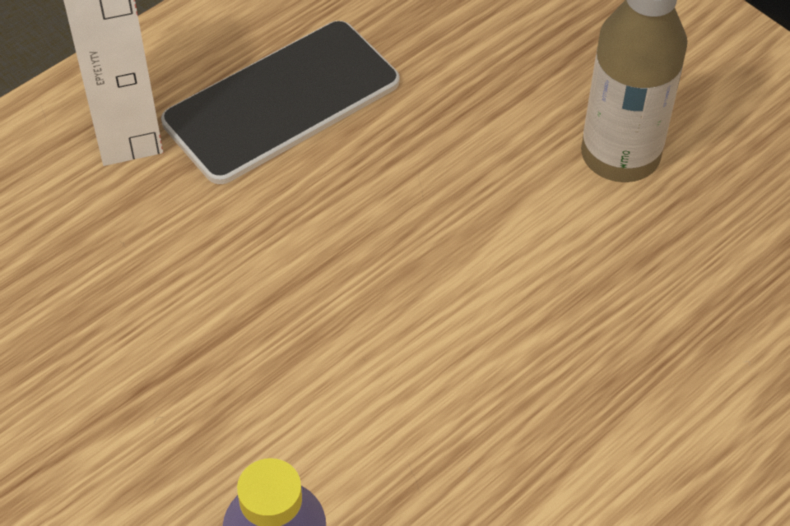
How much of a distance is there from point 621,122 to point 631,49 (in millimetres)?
60

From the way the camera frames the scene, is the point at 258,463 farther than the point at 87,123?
No

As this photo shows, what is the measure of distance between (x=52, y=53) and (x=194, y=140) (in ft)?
3.999

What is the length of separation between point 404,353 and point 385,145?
6.49 inches

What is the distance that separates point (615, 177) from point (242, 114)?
25.3 cm

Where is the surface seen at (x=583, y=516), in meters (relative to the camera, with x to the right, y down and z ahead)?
(0.107, 0.143, 0.856)

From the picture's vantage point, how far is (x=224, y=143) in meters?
1.004

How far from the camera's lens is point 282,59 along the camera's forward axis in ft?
3.440

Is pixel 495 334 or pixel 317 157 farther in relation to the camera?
pixel 317 157

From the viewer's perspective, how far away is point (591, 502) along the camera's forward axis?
86.1cm

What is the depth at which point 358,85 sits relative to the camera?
1035 mm

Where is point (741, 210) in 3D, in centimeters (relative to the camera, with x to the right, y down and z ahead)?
(22.5, -3.4, 98.4)

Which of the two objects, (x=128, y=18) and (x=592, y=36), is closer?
(x=128, y=18)

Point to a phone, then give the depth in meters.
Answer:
(279, 101), 1.026 meters

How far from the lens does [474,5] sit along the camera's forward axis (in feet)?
3.581

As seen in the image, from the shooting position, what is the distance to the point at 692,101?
103.9cm

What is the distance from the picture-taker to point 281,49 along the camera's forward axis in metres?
1.054

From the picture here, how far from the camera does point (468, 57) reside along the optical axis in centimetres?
106.1
